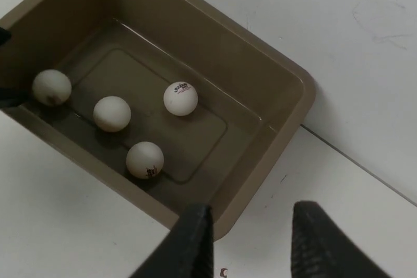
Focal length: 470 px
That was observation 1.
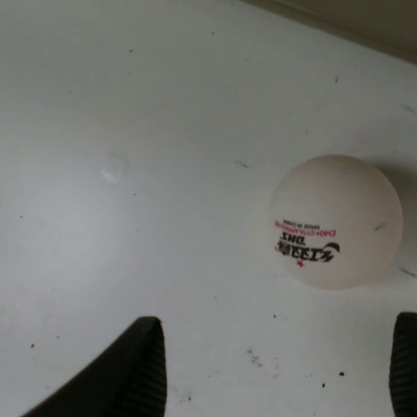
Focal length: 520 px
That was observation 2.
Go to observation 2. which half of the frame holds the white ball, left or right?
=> Right.
